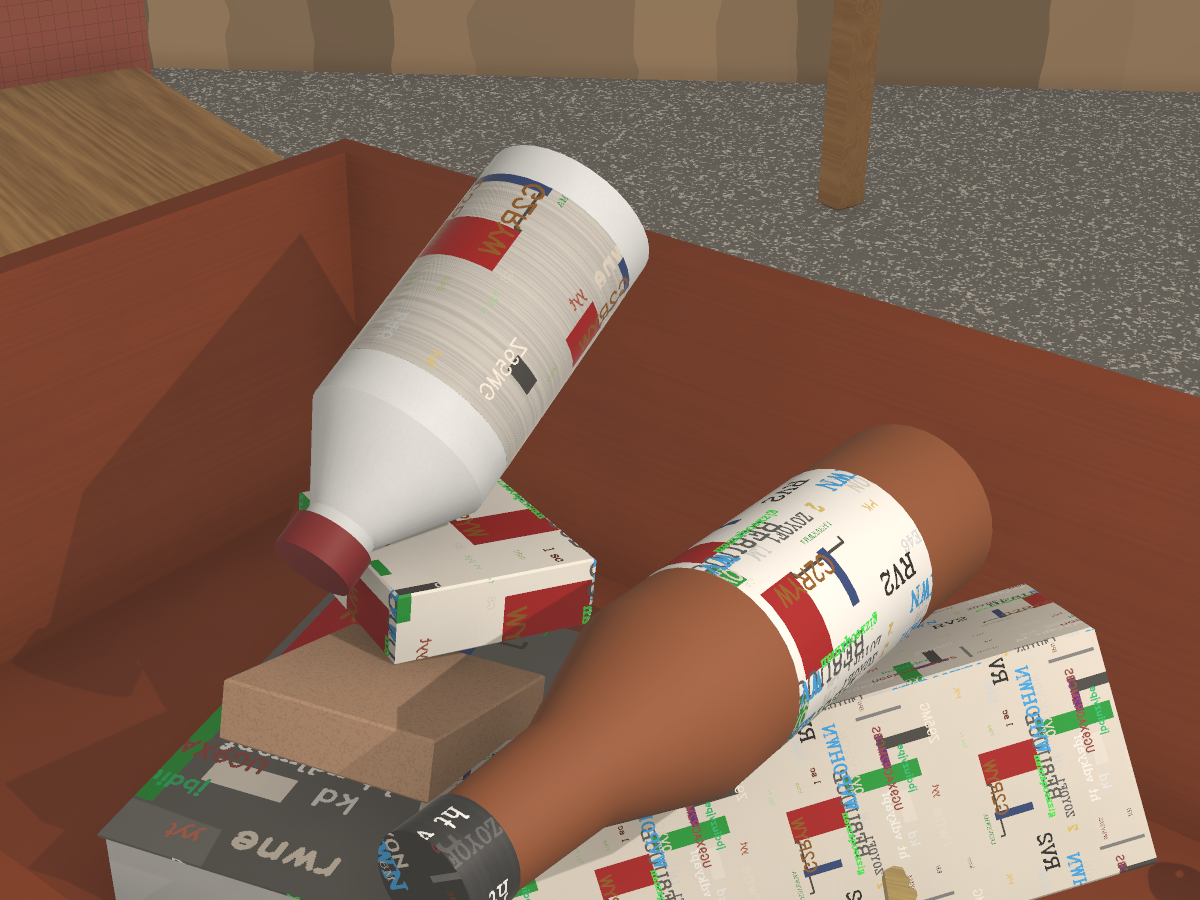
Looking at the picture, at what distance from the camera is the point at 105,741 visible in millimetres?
672

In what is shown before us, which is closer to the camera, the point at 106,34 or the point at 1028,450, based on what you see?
the point at 1028,450

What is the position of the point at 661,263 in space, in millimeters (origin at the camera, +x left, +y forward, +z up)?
(-25, 687, 75)

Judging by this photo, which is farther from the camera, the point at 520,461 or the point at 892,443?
the point at 520,461

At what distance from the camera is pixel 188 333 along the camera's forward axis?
0.740 metres

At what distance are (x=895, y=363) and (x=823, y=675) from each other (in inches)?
7.70

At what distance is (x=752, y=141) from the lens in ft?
10.711

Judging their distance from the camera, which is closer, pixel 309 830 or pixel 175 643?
pixel 309 830

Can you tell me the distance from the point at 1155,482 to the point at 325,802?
30.6 centimetres

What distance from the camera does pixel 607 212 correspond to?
0.609 m

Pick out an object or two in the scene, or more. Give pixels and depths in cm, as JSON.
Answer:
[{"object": "box", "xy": [910, 782], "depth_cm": 49.7}]

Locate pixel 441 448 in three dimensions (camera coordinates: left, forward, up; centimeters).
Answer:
(5.2, 56.4, 0.1)

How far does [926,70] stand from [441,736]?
10.711 ft

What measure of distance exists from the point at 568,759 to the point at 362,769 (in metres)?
0.127

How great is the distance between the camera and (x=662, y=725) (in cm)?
43.1

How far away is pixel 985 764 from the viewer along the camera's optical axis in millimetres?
497

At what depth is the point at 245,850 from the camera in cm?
57.0

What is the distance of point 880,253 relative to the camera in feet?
9.148
